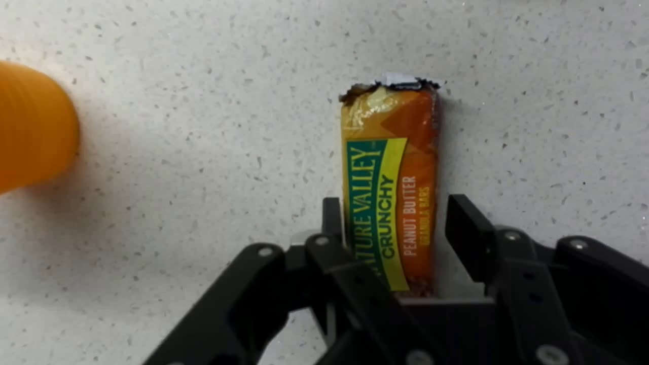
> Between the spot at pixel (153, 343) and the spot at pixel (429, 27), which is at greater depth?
the spot at pixel (153, 343)
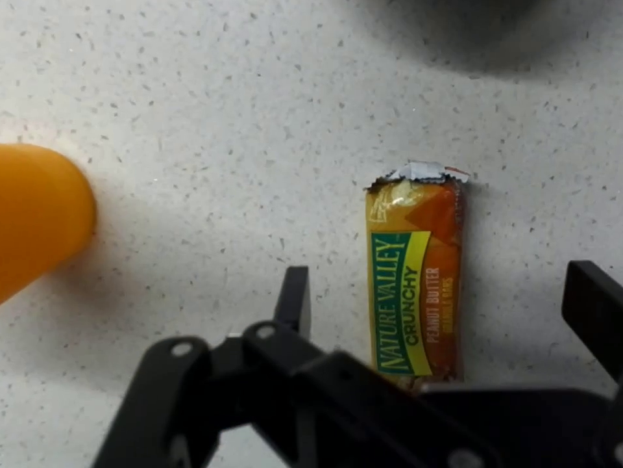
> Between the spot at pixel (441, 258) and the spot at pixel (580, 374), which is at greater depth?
the spot at pixel (580, 374)
